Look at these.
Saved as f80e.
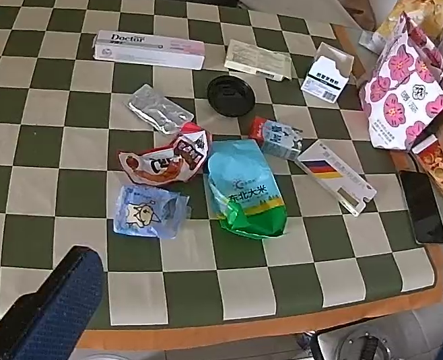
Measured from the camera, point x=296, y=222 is six hundred forty-four millimetres away.
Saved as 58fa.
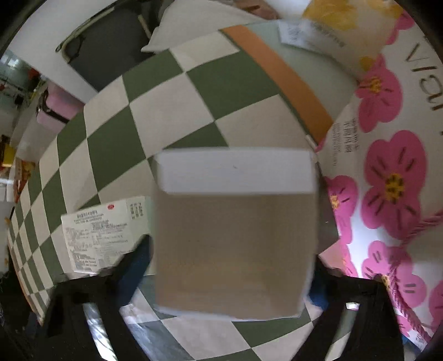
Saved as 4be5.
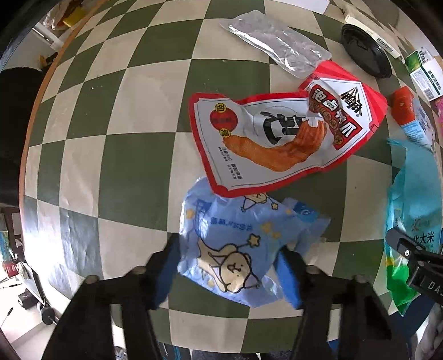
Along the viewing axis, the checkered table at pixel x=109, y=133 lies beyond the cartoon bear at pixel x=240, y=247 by sixty-nine millimetres.
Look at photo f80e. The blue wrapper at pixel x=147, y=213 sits five hundred fifty-eight millimetres from the camera.
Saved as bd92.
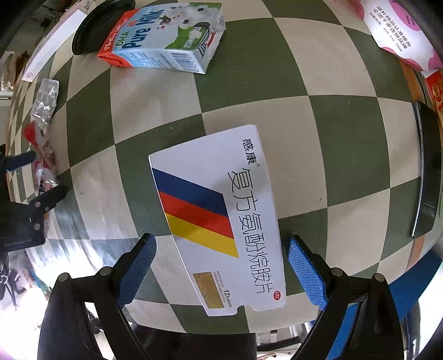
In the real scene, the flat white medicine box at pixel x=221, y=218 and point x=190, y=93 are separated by eighty-two millimetres, point to point.
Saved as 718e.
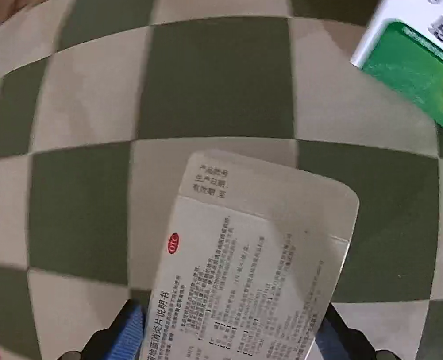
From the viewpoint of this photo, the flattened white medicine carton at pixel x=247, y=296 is ninety millimetres away.
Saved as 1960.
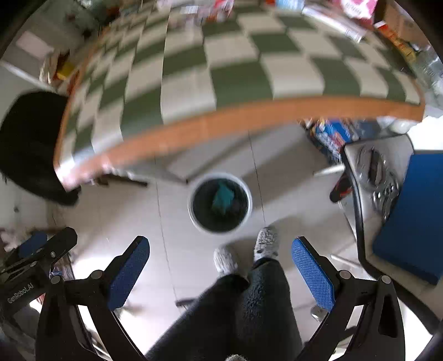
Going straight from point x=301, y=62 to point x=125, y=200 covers one thousand one hundred seventy-seven millimetres.
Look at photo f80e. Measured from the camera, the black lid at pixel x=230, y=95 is seven hundred fifty millimetres away.
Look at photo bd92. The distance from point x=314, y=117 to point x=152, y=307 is two hundred thirty-six millimetres.
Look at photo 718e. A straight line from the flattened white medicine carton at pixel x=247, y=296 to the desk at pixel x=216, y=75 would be ninety-two millimetres long.
